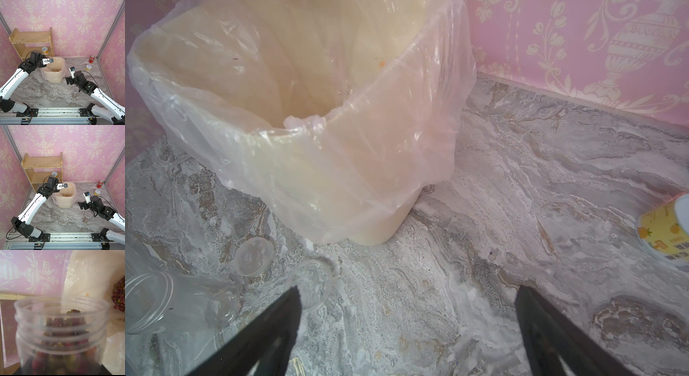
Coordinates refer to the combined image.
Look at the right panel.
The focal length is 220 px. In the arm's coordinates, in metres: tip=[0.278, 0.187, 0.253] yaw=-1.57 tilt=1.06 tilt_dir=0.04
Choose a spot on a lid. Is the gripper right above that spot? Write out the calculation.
Lid: pixel (254, 255)
Going straight down, the gripper lands at: (419, 325)
Offset right in the image ≈ -0.260 m
Offset up in the image ≈ 0.084 m
Image right, in the arm's axes = (cos(yaw), sin(yaw)) = (cos(-1.57), sin(-1.57)) = (0.001, -1.000)
Image up, in the arm's axes = (-sin(yaw), cos(yaw)) = (1.000, 0.001)
Move = offset right × image right + offset up × image up = -0.260 × (0.001, -1.000) + 0.084 × (1.000, 0.001) = (0.084, 0.260) m
Goal = tip + move = (0.278, 0.187) + (0.084, 0.260) = (0.362, 0.447) m
Distance to move = √(0.084² + 0.260²) = 0.273 m
Lined up (within 0.02 m)? 0.273 ≥ 0.02, so no
